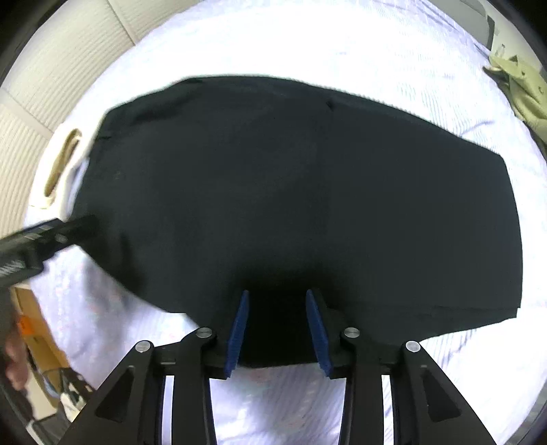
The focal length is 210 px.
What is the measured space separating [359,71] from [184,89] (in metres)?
0.223

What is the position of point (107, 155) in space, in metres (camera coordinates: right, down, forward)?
(-0.215, -0.104, 0.191)

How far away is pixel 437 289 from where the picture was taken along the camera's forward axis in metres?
0.127

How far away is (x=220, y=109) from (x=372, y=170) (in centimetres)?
15.0

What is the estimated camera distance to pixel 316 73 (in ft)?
0.658

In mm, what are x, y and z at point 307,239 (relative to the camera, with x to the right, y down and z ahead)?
(22, 2, 144)

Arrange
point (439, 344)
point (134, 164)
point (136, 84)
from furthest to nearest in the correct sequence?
point (136, 84) → point (134, 164) → point (439, 344)

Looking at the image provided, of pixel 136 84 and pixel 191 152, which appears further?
pixel 136 84

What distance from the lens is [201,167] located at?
0.167m

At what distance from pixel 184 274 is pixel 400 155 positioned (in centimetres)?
20.3

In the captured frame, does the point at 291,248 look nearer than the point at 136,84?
Yes

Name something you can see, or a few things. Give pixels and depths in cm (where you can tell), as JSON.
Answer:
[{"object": "olive garment", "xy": [523, 89]}, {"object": "pants", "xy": [308, 188], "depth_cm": 15.1}, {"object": "washed-out pale sheet", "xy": [284, 404]}, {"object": "cream garment", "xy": [65, 164]}]

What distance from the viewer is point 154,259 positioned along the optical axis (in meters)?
0.156

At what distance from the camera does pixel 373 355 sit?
0.063 metres

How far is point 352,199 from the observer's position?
147 millimetres

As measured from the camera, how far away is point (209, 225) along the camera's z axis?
15.6 centimetres

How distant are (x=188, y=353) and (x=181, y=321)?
9.5cm

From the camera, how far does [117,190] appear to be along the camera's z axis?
0.176m
